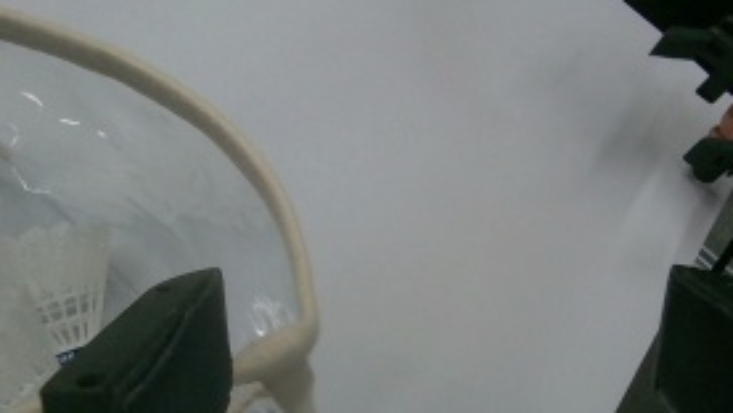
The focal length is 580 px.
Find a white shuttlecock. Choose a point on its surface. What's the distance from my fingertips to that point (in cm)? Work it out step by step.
Where the fingertips would meet: at (435, 302), depth ≈ 11.4 cm
White shuttlecock: at (33, 268), depth ≈ 29.3 cm
Ahead = object depth - fingertip depth = 29.3 - 11.4 = 17.9 cm
Right of the fingertips ≈ -19.1 cm
Down from the fingertips ≈ -0.6 cm
Straight-line distance = √(ahead² + right² + down²) = √(17.9² + (-19.1)² + (-0.6)²) = 26.2 cm
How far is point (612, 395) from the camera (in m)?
0.394
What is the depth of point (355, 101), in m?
0.423
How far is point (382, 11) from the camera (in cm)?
47.1
